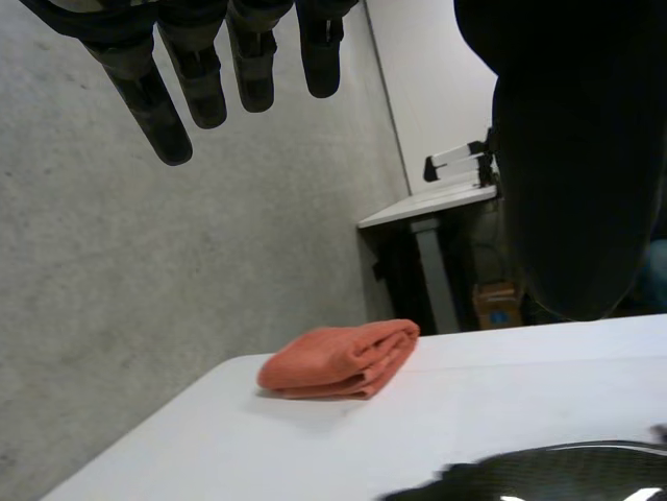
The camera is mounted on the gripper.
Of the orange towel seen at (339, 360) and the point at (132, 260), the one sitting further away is the point at (132, 260).
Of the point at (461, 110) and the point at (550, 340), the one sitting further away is the point at (461, 110).
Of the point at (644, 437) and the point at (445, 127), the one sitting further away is the point at (445, 127).
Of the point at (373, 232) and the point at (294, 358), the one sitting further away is the point at (373, 232).
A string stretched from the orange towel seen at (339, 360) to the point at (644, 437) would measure 343 mm.
